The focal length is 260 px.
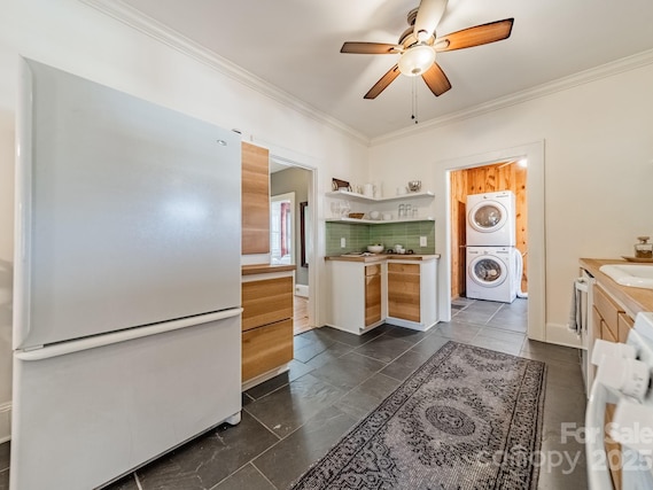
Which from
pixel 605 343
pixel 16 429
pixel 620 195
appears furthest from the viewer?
pixel 620 195

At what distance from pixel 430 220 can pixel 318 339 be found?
2.11 metres

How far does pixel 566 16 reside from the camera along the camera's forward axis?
191 cm

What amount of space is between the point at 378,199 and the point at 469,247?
7.23 ft

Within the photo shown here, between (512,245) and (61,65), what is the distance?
5.66 metres

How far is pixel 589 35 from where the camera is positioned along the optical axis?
6.90 feet

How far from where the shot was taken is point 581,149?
2623 mm

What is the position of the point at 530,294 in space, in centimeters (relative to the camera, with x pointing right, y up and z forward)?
(215, -52, 289)

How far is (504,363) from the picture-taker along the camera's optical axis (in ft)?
7.48

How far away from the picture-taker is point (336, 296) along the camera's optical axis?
3.17 m

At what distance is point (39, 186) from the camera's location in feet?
2.81

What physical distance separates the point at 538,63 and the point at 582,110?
675 mm

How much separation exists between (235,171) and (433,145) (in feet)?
9.64

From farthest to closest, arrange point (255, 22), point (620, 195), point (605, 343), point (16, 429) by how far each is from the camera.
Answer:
1. point (620, 195)
2. point (255, 22)
3. point (16, 429)
4. point (605, 343)

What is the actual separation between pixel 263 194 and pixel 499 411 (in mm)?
2260

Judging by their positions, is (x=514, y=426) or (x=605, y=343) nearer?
(x=605, y=343)

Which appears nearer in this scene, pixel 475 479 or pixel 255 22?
pixel 475 479

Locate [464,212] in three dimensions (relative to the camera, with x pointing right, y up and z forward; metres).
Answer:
(2.68, 0.63, 5.29)

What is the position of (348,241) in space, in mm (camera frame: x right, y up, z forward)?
(285, 49, 3683)

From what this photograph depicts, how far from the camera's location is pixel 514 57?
2.32 metres

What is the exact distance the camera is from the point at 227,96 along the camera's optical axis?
89.5 inches

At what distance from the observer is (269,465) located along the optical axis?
1.22m

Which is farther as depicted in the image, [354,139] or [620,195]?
[354,139]
